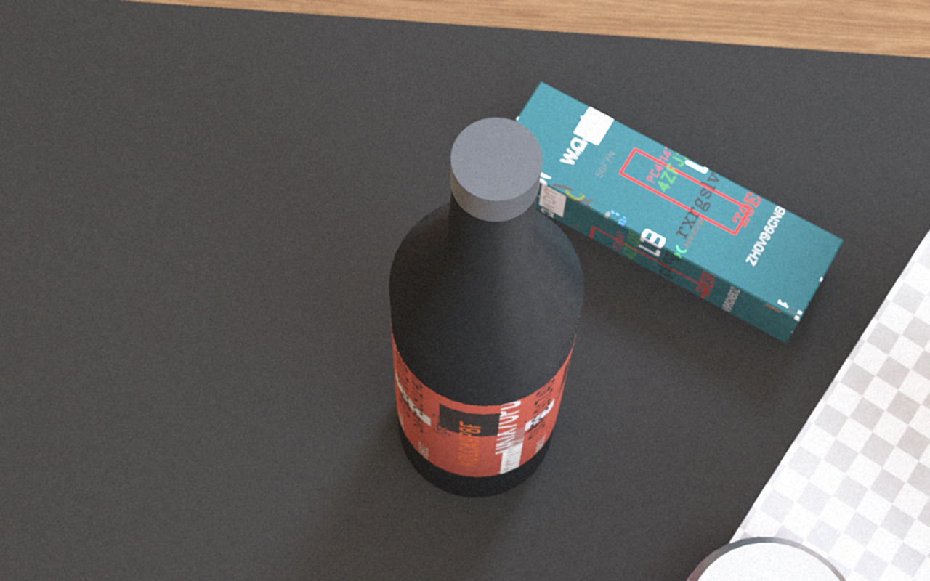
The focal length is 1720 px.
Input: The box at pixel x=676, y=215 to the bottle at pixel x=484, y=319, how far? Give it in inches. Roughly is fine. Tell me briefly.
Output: About 9 inches.
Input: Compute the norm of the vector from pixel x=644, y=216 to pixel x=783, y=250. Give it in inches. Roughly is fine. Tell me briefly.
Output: ~3 inches
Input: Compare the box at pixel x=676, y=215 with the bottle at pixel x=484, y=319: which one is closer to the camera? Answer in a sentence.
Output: The bottle is in front.
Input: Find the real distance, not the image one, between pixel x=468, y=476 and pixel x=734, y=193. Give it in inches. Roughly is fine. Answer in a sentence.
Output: It's about 8 inches.
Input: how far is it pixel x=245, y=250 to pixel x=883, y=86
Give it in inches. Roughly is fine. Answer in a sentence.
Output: It comes to 14 inches.
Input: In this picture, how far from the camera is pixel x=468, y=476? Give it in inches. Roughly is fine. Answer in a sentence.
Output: Pixel x=468, y=476 sits about 31 inches away.
